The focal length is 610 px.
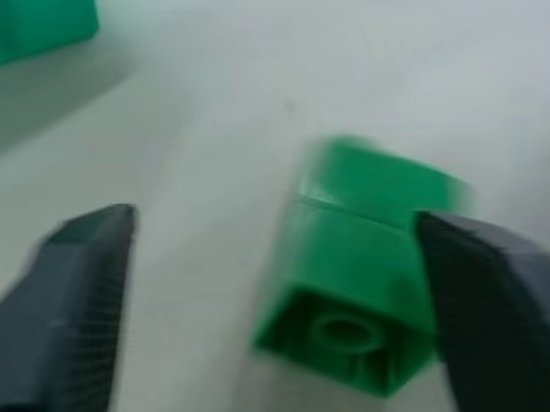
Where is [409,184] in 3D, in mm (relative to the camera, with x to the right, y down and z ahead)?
(27, -4, 124)

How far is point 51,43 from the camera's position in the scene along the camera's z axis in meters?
0.191

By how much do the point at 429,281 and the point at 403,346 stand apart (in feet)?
0.050

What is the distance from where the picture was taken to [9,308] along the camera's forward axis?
0.067m

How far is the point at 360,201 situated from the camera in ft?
0.390

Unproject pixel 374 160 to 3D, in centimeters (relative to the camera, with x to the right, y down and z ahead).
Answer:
(2.1, -1.0, 12.8)

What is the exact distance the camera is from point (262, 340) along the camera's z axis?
129 millimetres

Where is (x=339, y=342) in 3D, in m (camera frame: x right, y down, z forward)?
(0.012, 0.027, 0.119)

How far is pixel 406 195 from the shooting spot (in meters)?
0.121

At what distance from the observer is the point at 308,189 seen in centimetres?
12.2

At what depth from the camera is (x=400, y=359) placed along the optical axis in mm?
117

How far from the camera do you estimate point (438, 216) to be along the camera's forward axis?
0.107 meters

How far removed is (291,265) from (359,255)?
12 millimetres

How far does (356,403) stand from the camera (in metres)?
0.122
